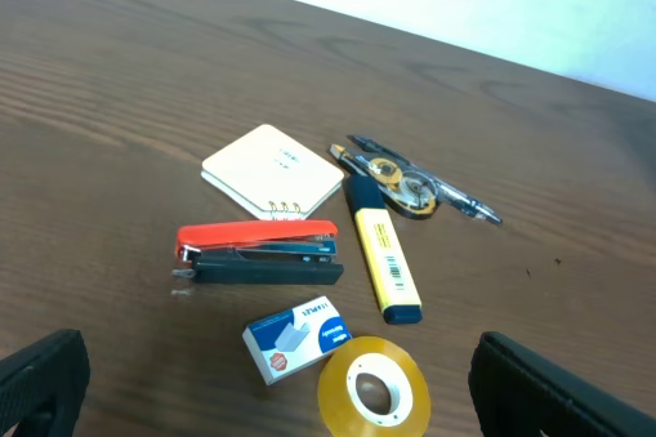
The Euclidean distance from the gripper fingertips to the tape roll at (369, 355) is 14.3 centimetres.
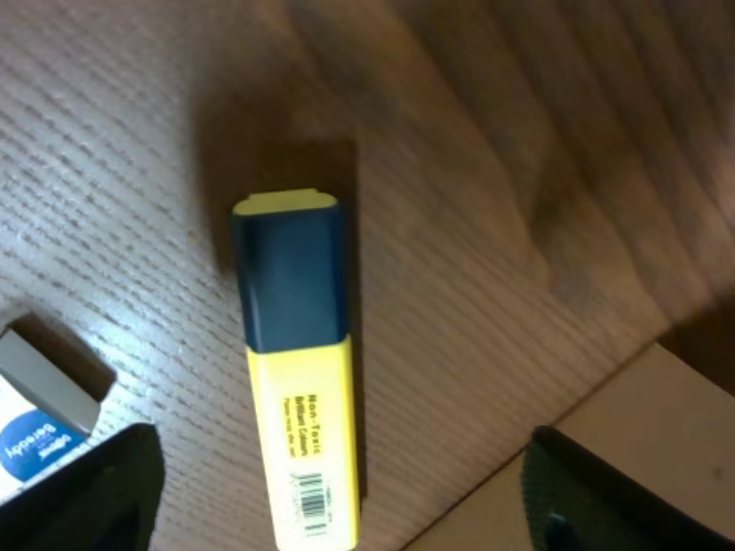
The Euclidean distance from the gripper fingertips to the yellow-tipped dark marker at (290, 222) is 4.6 centimetres.
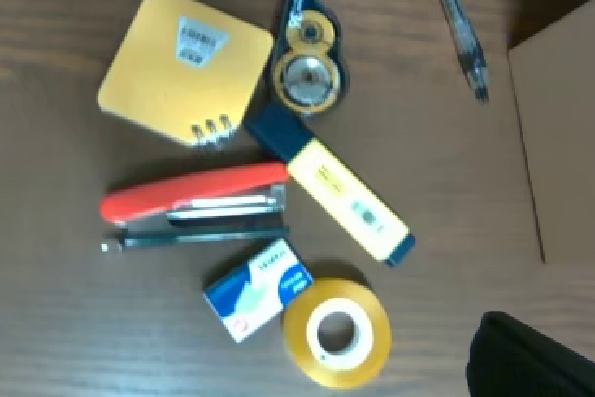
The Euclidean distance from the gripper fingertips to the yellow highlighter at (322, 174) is 20.8 centimetres.
